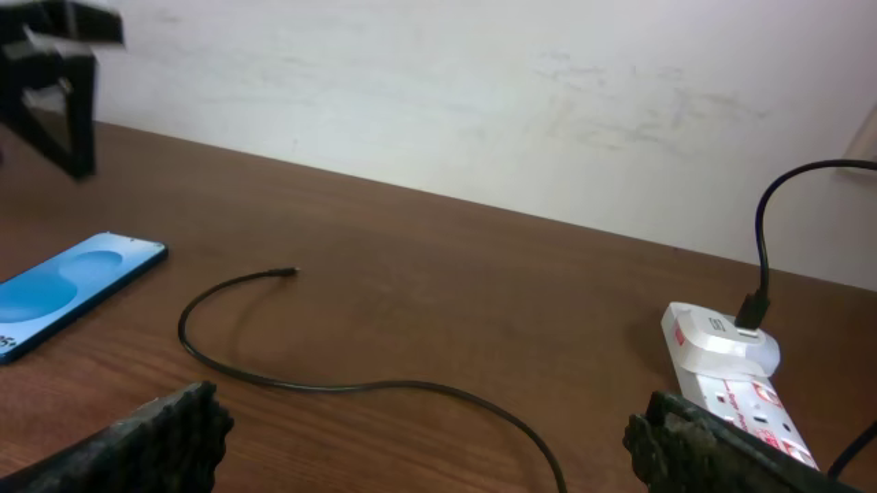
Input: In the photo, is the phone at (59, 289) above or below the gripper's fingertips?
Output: above
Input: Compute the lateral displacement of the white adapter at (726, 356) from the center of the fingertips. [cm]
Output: right 21.3
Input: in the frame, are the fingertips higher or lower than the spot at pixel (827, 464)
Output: higher
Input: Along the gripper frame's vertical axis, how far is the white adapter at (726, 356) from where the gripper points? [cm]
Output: down 13.8
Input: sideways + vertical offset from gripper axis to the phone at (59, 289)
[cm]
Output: left 29.8; down 10.5
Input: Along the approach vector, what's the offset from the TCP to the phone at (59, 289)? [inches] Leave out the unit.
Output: 9.0
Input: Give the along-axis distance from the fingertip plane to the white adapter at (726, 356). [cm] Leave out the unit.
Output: 19.0
